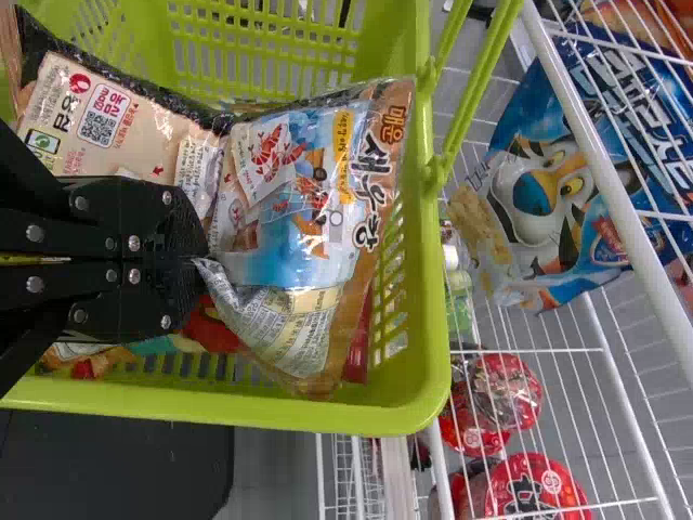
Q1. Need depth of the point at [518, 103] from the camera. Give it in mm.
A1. 491

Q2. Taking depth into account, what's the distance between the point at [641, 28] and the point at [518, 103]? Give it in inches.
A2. 5.0

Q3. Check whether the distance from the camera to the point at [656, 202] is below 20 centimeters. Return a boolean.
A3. False

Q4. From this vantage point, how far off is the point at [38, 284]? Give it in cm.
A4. 10.6

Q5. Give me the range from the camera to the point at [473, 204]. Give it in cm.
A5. 52.4

